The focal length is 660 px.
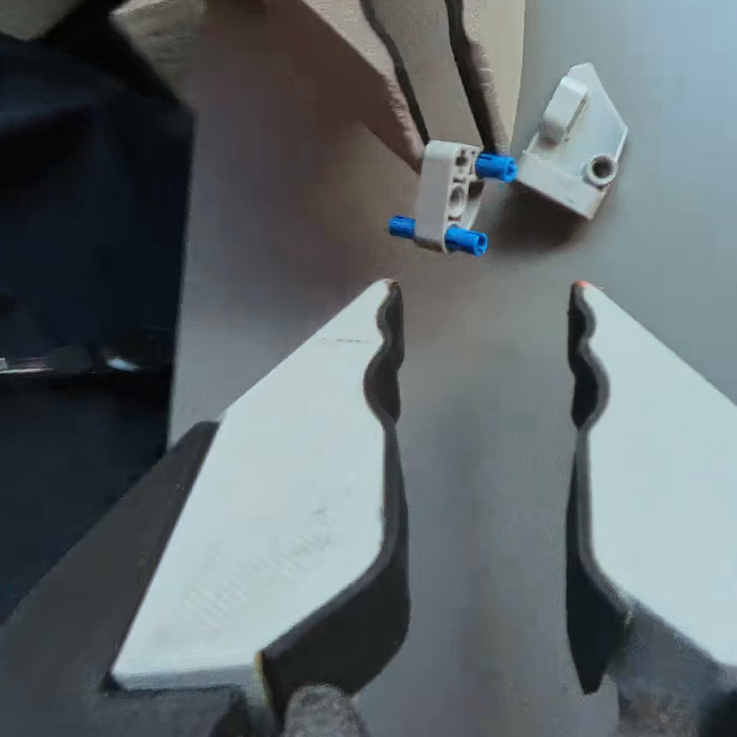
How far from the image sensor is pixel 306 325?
0.206 m

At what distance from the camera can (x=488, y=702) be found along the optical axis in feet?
0.537

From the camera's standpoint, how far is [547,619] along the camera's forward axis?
15.8 centimetres

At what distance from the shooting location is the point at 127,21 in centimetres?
134.9

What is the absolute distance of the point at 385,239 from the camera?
0.639 ft

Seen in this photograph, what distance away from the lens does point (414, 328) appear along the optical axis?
187 mm

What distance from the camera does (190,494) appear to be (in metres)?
0.087

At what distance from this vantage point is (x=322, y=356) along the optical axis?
4.38 inches
